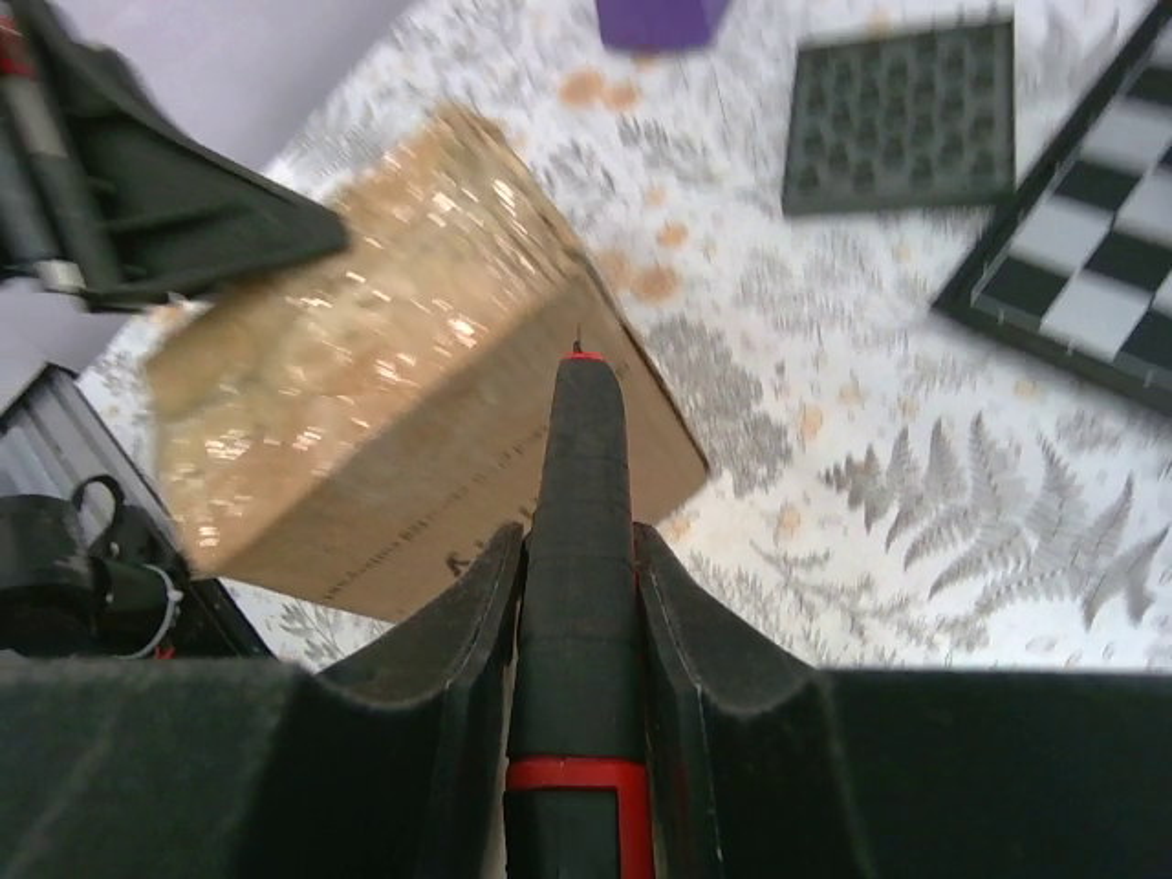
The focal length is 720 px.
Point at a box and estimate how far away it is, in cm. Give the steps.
Location: (352, 411)
Edge pixels: (179, 532), (601, 284)
Size in the image = √((601 − 179)² + (532 − 284)²) = 489 px
Physical size ≈ 16.1 cm
Depth = focal length × physical size ÷ size in the image = 720 × 16.1 ÷ 489 = 23.7 cm
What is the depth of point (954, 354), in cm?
39.4
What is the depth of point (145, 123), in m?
0.245
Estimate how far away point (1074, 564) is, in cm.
33.9
